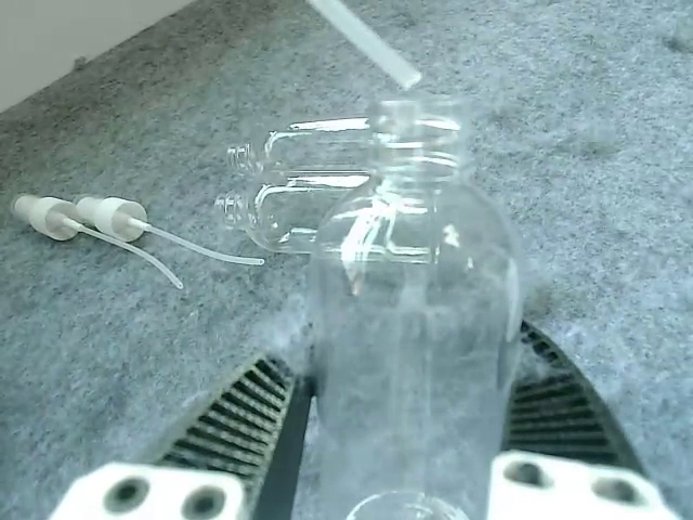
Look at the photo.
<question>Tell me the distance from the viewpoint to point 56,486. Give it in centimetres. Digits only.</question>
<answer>19</answer>
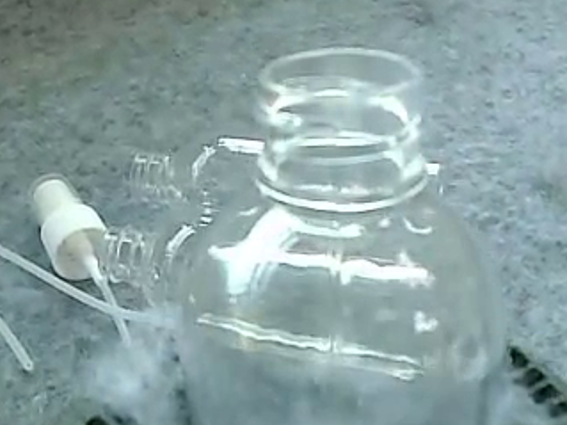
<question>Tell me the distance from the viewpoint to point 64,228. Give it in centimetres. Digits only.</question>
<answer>27</answer>
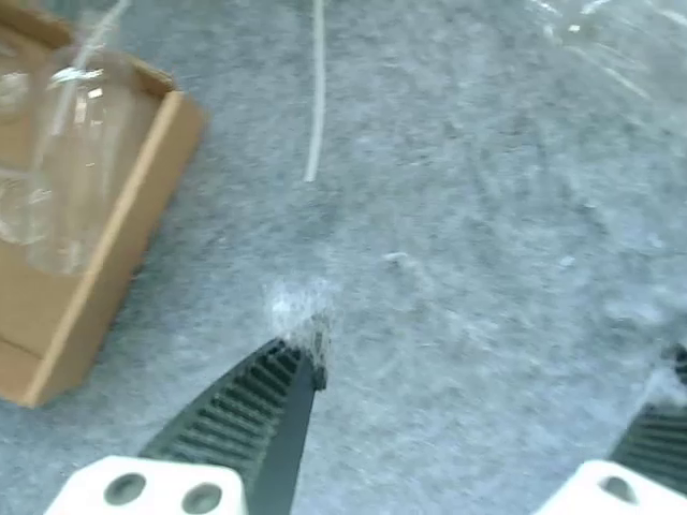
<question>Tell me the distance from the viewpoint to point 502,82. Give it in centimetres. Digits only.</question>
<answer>24</answer>
